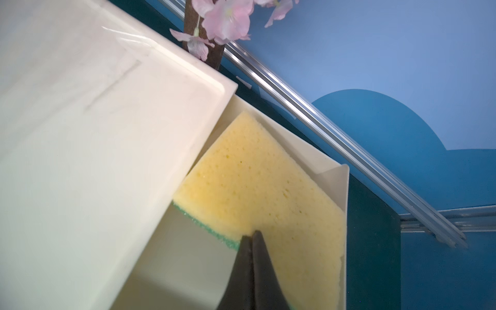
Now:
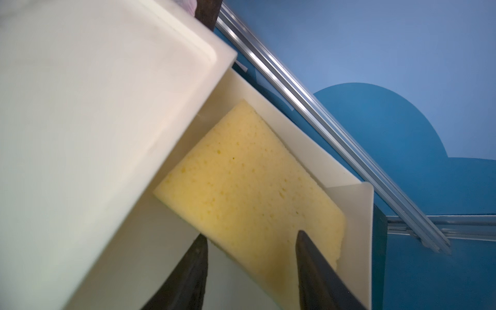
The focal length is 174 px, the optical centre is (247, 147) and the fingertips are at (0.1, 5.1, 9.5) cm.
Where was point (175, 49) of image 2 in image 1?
[199, 89]
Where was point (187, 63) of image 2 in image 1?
[205, 96]
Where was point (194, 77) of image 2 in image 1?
[212, 105]
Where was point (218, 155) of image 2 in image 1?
[227, 159]
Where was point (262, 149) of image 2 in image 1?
[265, 153]
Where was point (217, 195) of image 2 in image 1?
[230, 195]
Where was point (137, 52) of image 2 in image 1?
[177, 94]
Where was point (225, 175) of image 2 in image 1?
[235, 177]
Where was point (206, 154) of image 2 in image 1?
[216, 159]
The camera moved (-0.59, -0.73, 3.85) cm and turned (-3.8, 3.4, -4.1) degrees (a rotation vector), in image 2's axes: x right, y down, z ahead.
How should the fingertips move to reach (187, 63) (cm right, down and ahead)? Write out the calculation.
In image 1: (205, 96)
Lens distortion: small
With the camera's turn undone = (205, 96) rotated by (3.8, -3.4, 4.1) degrees = (197, 79)
Parallax in y = 79 - 63 = 16 px
Pixels from centre = 79 - 147 = -68 px
Depth = (focal length · move down - pixels from centre · move ahead) / parallax = (174 · (-0.73) - (-68) · 3.85) / 16 = (-127.02 - (-261.8)) / 16 = 134.78 / 16 = 8.4 cm
Right of the camera ≈ -3.0 cm
Down from the camera ≈ -3.8 cm
Offset = (right, down, depth) - fingertips = (-3.0, -3.8, 8.4) - (0.1, 5.1, 9.5) = (-3.1, -8.9, -1.1) cm
Is that point where the fingertips would close? no
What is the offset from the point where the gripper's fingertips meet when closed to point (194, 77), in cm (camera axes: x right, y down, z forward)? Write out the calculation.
In image 1: (212, 105)
Lens distortion: small, but non-square pixels can throw off triangulation
Depth by eye ≈ 8.7 cm
Right of the camera ≈ -2.7 cm
Down from the camera ≈ -3.3 cm
Offset = (right, down, depth) - fingertips = (-2.7, -3.3, 8.7) - (0.1, 5.1, 9.5) = (-2.8, -8.4, -0.8) cm
Is that point where the fingertips would close? no
